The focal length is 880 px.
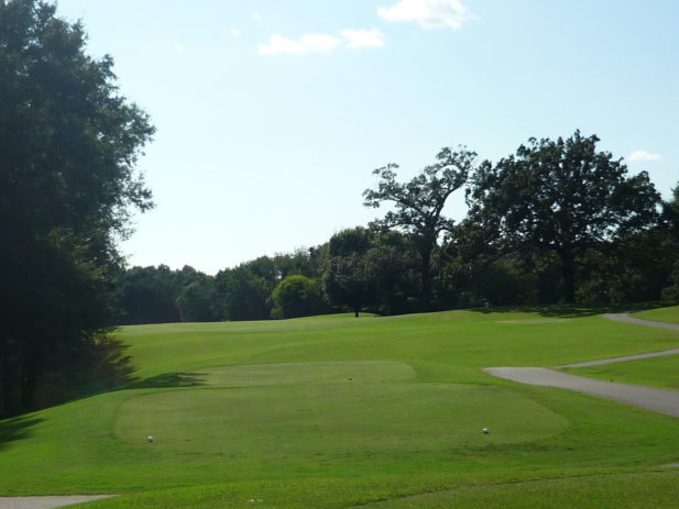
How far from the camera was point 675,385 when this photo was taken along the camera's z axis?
27.4m

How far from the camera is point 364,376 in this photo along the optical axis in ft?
96.0

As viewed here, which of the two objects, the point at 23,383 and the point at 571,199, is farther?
the point at 571,199

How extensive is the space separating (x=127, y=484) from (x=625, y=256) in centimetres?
6587

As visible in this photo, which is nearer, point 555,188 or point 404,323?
point 404,323

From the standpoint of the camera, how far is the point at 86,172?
37.9 m

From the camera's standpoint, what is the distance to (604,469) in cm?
1430

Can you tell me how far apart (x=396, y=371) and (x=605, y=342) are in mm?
14319

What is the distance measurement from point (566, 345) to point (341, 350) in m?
10.6

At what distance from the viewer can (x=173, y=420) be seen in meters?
21.3

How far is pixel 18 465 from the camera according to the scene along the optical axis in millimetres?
17466

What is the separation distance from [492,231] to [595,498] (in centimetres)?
6538

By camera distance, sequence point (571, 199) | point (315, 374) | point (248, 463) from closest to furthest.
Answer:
1. point (248, 463)
2. point (315, 374)
3. point (571, 199)

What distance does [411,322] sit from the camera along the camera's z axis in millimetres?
61961

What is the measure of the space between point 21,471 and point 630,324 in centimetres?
3960

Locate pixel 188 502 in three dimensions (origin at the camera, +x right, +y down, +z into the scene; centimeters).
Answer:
(-192, 317, 1119)

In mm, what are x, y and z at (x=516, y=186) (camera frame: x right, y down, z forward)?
(14783, -5704, 73756)

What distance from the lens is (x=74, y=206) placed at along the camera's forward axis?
1550 inches

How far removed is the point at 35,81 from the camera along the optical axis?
36016 millimetres

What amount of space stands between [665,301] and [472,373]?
4677 centimetres

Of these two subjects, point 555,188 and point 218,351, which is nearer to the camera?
point 218,351

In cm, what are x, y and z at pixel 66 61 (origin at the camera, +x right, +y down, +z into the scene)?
(-1161, -823, 3699)

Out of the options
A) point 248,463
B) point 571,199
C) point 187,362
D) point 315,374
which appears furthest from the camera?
point 571,199
